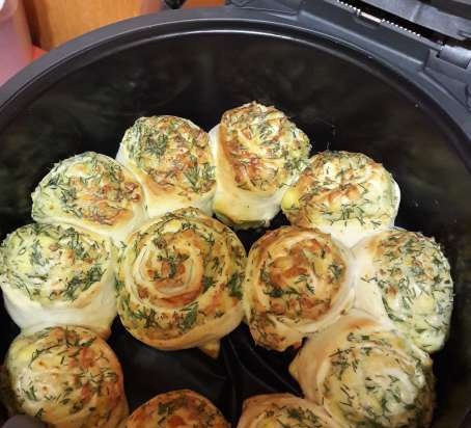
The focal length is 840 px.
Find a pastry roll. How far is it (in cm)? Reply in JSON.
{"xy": [182, 282], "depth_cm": 39.1}
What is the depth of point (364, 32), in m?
0.40
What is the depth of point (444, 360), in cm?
40.2
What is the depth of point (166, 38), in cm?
40.9
